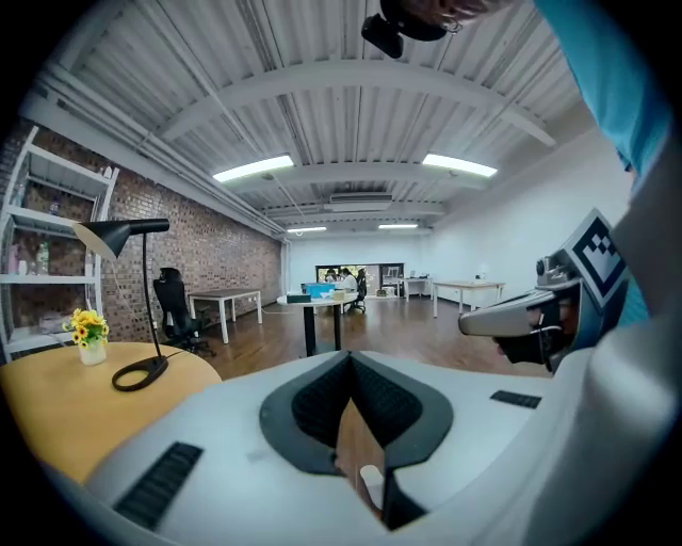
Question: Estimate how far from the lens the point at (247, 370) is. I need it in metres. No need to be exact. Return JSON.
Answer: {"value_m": 1.49}

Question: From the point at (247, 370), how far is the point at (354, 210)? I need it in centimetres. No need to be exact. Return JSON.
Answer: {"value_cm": 419}

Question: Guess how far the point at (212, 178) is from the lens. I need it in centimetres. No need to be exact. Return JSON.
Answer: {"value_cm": 213}

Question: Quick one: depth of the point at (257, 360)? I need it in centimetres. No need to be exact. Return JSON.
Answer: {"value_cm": 174}

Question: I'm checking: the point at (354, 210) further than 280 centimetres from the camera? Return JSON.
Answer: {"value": true}

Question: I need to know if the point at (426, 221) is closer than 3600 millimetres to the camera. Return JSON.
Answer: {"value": false}

